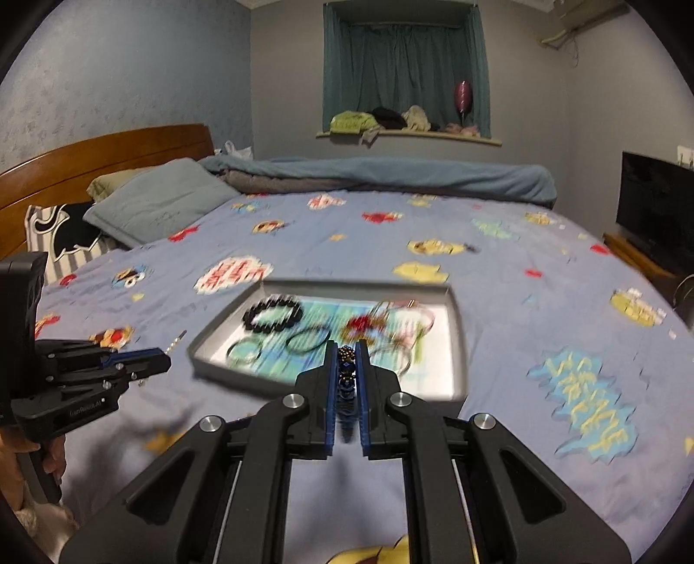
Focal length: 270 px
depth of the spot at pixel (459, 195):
104 centimeters
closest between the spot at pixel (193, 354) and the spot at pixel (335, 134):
the spot at pixel (193, 354)
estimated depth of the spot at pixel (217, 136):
172 centimeters
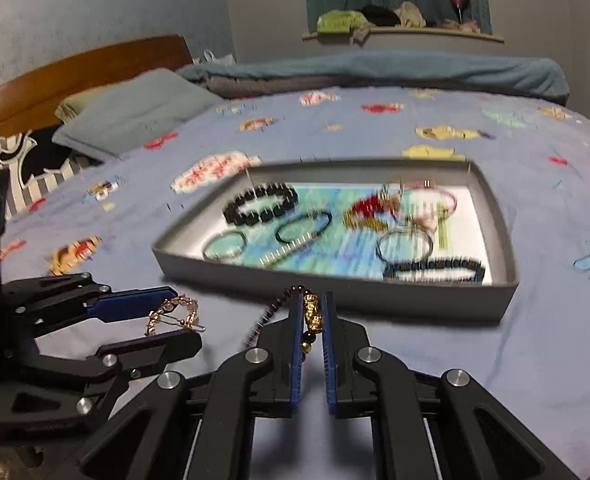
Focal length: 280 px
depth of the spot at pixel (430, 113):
58 centimeters
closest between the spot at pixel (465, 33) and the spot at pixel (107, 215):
the spot at pixel (107, 215)
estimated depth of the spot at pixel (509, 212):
23 centimeters
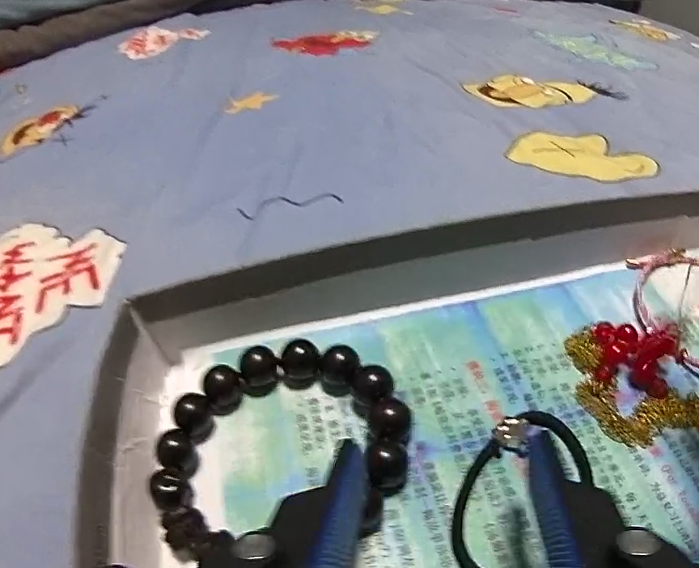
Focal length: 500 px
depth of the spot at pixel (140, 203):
29 centimeters
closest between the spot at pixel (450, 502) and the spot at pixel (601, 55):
the spot at pixel (450, 502)
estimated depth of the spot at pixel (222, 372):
17 centimeters
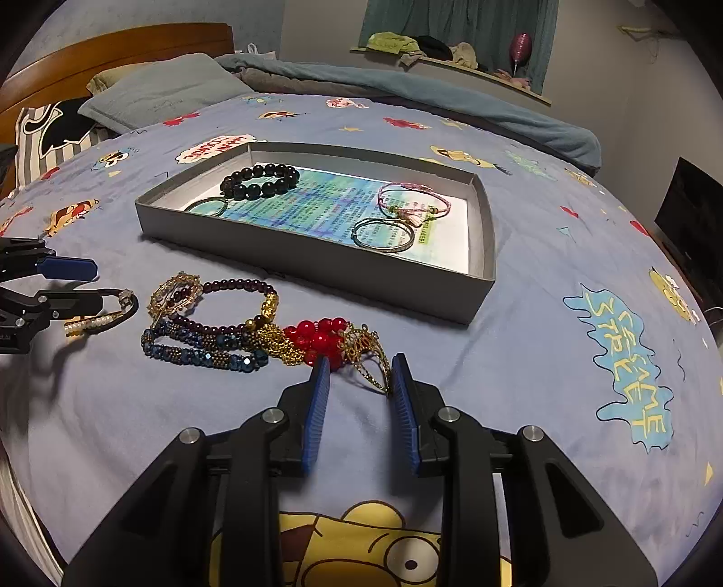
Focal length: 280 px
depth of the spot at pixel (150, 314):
14 centimeters
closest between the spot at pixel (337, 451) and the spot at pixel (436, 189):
the spot at pixel (337, 451)
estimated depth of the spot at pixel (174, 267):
17 centimeters
